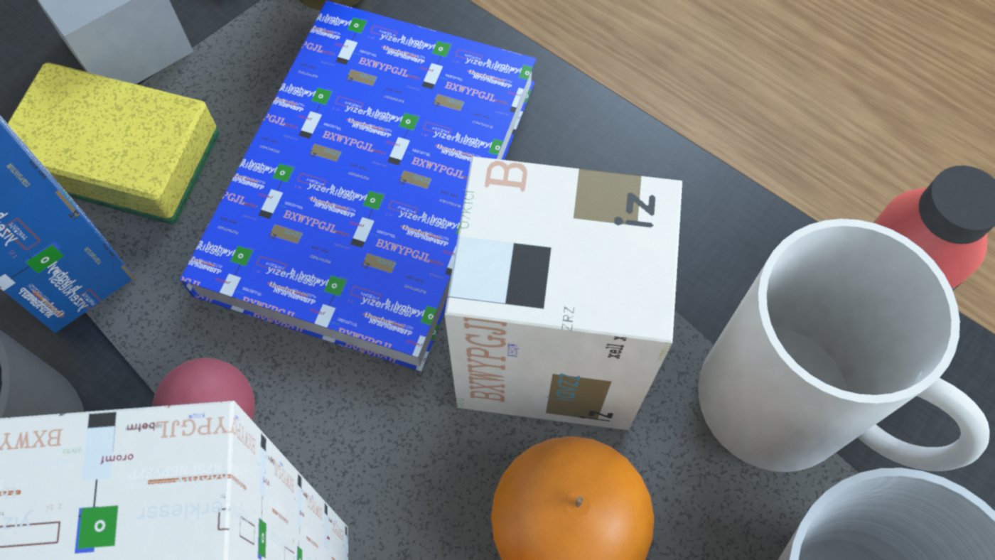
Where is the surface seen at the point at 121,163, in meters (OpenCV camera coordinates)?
(-0.192, -0.059, 0.471)

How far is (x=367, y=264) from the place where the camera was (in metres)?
0.46

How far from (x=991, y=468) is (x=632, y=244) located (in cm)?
23.0

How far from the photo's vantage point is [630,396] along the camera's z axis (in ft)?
1.30

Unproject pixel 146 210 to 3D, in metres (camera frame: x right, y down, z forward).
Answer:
(-0.183, -0.036, 0.481)

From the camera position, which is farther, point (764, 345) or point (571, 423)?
point (571, 423)

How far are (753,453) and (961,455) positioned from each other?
8.8 centimetres

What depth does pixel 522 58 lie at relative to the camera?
508 millimetres

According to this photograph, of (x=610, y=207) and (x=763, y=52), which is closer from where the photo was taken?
(x=610, y=207)

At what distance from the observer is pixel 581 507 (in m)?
0.37

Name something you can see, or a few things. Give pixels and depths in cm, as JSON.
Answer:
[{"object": "box", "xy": [561, 291], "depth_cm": 34.1}, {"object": "book", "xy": [361, 184], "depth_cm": 47.5}]

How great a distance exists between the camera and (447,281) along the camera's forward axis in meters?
0.45

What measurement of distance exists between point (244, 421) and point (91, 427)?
0.04 m

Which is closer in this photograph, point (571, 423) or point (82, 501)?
point (82, 501)

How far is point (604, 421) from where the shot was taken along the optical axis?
0.44m

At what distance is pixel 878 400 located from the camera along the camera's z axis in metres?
0.33

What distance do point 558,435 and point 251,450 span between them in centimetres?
21.4

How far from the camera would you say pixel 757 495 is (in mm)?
433
